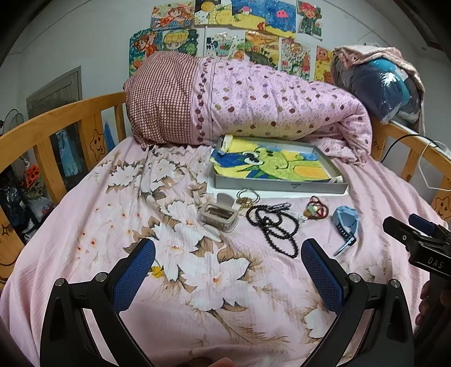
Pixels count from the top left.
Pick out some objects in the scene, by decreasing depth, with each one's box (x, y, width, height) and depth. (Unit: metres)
- colorful wall drawing: [314, 46, 19, 38], 1.012 m
- colorful wall drawing: [281, 38, 30, 43], 0.939 m
- colorful wall drawing: [245, 30, 34, 40], 0.898 m
- colorful wall drawing: [205, 32, 39, 28], 0.871 m
- yellow blue painting: [210, 137, 120, 45], 0.503 m
- pink rolled quilt: [124, 52, 248, 111], 0.465 m
- gray cardboard box: [215, 137, 133, 57], 0.372 m
- black bead necklace: [246, 203, 54, 56], 0.287 m
- blue wristwatch: [332, 206, 27, 50], 0.284 m

